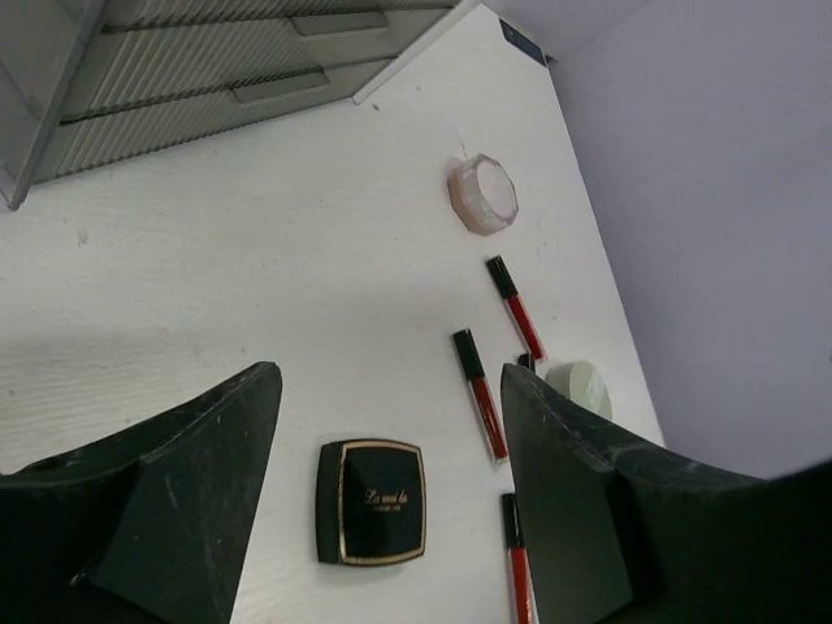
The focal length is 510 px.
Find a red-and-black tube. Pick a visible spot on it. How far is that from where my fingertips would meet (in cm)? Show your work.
Where the fingertips would meet: pixel (387, 374), depth ≈ 14.9 cm
Red-and-black tube: pixel (463, 338), depth ≈ 38.7 cm
Ahead = object depth - fingertip depth = 38.7 - 14.9 = 23.8 cm
Right of the fingertips ≈ 4.9 cm
Down from the fingertips ≈ 0.0 cm
Total distance = sqrt(ahead^2 + right^2 + down^2) = sqrt(23.8^2 + 4.9^2 + 0.0^2) = 24.3 cm
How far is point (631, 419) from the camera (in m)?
0.584
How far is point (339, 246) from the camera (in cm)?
33.4
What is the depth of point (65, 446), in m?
0.199
